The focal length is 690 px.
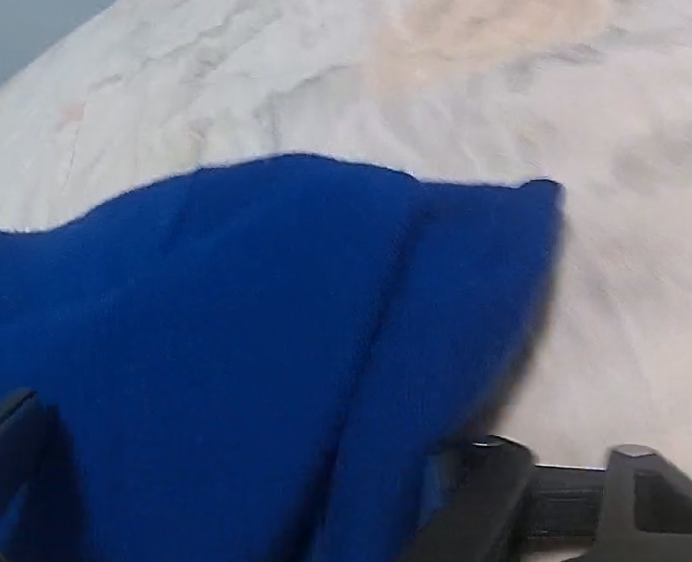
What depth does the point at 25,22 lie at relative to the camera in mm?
1259

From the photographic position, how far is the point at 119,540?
0.436 feet

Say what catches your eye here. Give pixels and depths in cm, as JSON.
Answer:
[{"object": "fuzzy blue garment", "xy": [237, 343], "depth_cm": 15.3}]

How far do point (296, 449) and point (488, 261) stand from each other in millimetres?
58

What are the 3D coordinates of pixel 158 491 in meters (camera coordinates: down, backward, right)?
(0.046, -0.140, -0.039)

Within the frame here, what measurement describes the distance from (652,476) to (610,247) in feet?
0.223

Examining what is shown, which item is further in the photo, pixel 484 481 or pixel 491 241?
pixel 491 241

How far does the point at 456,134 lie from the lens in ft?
0.640

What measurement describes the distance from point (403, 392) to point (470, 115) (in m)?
0.095

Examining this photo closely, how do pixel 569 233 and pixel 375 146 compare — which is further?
pixel 375 146

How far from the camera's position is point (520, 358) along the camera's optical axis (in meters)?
0.141

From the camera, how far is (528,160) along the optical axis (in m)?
0.173

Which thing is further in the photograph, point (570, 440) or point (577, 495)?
point (570, 440)

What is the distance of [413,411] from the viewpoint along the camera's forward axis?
0.130 m

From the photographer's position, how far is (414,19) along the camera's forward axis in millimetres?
247

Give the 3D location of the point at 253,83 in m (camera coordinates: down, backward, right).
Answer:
(-0.085, -0.290, -0.039)

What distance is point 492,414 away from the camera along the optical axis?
0.133 metres

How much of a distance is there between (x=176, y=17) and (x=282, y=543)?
381 mm
